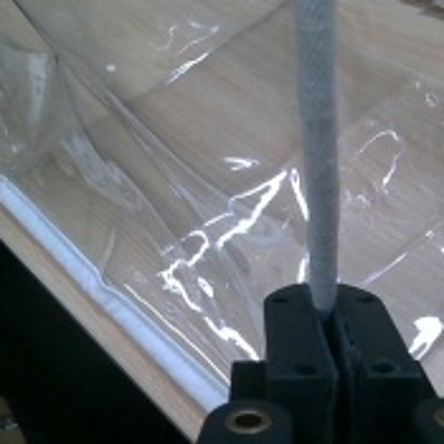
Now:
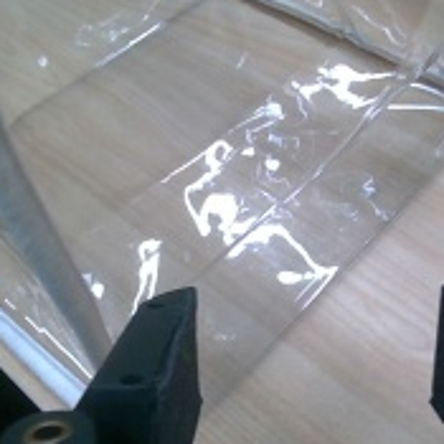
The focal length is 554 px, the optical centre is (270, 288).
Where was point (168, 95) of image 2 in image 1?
[292, 79]
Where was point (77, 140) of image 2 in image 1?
[195, 122]
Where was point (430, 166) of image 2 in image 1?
out of view
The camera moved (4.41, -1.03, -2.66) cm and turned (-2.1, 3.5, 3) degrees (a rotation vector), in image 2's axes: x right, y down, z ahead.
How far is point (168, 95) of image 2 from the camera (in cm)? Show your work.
Match in image 1: (292, 79)
Lens distortion: small
Corrected for the turn = (292, 79) rotated by (2.1, -3.5, -3) degrees = (247, 55)
Disparity in x = 247 - 168 = 79 px
Pixels from centre = 247 - 270 = -23 px
Depth = (focal length * move right - pixels from centre * move ahead) / disparity = (554 * 4.41 - (-23) * (-2.66)) / 79 = (2443.14 - 61.18) / 79 = 2381.96 / 79 = 30.2 cm
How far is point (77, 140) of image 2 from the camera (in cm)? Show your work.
Match in image 1: (195, 122)
Lens distortion: small
Corrected for the turn = (195, 122) rotated by (2.1, -3.5, -3) degrees = (150, 103)
Disparity in x = 150 - 77 = 73 px
Pixels from centre = 150 - 270 = -120 px
Depth = (focal length * move right - pixels from centre * move ahead) / disparity = (554 * 4.41 - (-120) * (-2.66)) / 73 = (2443.14 - 319.2) / 73 = 2123.94 / 73 = 29.1 cm
